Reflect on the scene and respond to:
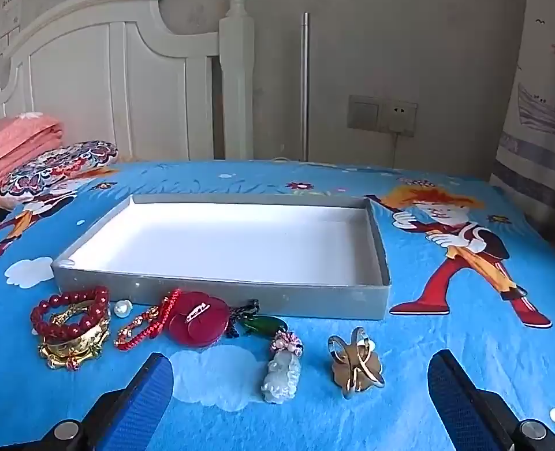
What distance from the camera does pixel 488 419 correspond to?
6.3cm

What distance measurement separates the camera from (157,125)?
3.460ft

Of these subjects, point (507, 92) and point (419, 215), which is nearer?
point (419, 215)

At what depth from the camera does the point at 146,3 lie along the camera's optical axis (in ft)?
2.942

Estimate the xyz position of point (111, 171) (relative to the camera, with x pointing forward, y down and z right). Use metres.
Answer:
(0.618, -0.107, -0.314)

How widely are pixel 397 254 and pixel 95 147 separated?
0.878m

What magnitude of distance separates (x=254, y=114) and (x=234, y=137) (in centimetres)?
9.4

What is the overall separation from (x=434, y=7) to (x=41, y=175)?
1050 mm

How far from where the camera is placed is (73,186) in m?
0.558

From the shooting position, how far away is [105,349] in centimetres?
23.1

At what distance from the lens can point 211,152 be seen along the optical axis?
1027 millimetres

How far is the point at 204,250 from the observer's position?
1.147 ft

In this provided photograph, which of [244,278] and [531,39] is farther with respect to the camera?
[531,39]

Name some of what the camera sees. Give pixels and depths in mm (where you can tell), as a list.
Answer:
- beads [69, 316]
- pendant [282, 373]: 199 mm
- small white pearl [122, 308]: 261 mm

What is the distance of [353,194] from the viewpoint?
495mm

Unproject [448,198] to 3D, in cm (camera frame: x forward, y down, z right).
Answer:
(49.1, -4.5, 25.5)

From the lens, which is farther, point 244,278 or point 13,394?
point 244,278

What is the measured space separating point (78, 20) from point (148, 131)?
1.833ft
